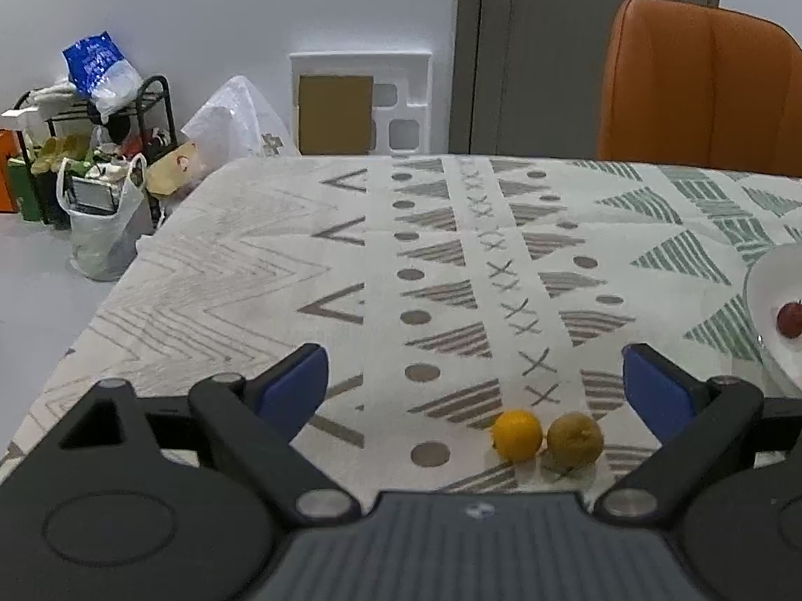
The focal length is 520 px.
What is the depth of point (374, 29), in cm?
153.1
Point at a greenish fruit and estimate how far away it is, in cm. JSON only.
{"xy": [573, 440], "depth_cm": 22.4}
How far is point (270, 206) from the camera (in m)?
0.409
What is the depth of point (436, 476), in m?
0.222
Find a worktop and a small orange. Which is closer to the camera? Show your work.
Worktop: pixel (413, 249), depth: about 37.1 cm
Small orange: pixel (517, 433), depth: about 22.8 cm
Comparison: 22.8 < 37.1
Closer: small orange
